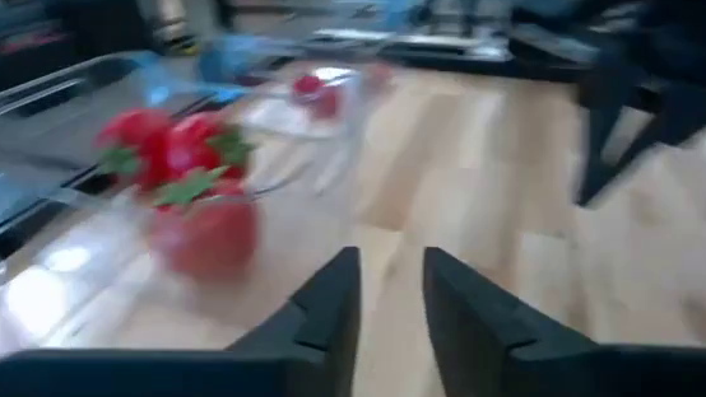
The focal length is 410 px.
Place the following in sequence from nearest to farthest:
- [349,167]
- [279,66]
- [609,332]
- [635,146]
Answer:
[635,146] → [609,332] → [349,167] → [279,66]

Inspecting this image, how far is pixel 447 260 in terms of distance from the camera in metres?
0.096

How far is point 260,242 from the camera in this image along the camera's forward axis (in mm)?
314

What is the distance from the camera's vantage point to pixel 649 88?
0.696 ft

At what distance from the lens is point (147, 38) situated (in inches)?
132.85

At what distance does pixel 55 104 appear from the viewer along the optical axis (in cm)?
34.0

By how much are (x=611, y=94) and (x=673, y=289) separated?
0.472ft

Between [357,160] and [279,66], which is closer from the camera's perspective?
[357,160]

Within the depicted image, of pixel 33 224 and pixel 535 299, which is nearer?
pixel 535 299

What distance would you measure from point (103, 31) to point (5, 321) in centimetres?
345.0

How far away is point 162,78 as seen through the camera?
0.378 meters

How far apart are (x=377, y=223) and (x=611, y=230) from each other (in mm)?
180

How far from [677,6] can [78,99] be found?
0.425 meters

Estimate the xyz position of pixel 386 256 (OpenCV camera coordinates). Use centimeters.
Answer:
(2.5, 4.2, 30.0)

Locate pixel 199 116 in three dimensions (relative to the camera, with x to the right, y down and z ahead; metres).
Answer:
(-0.123, -0.066, 0.330)

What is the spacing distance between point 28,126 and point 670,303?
484mm

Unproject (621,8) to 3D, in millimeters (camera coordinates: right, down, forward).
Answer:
(147, -104, 221)

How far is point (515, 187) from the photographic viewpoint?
365mm

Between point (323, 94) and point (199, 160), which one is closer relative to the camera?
point (199, 160)

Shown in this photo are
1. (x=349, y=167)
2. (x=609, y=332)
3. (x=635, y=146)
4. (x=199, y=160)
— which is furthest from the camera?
(x=349, y=167)

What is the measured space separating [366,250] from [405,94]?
30.4 cm

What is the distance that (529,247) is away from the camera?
0.302m

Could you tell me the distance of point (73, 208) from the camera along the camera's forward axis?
35.3 cm
